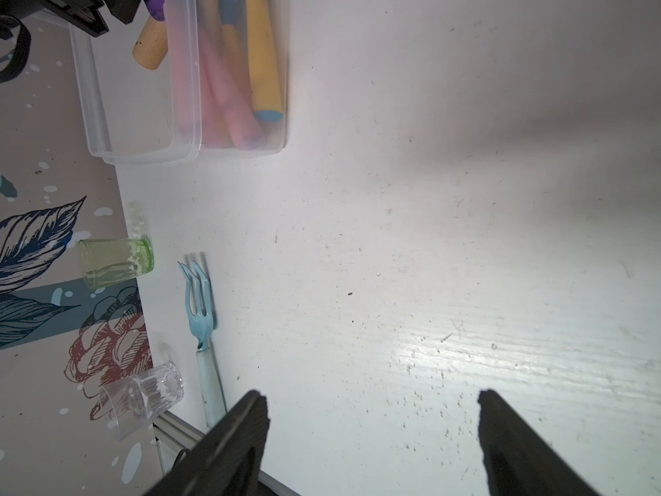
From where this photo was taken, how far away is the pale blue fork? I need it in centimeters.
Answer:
38.7 cm
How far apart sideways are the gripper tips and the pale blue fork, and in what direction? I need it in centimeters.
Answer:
left: 23.7 cm
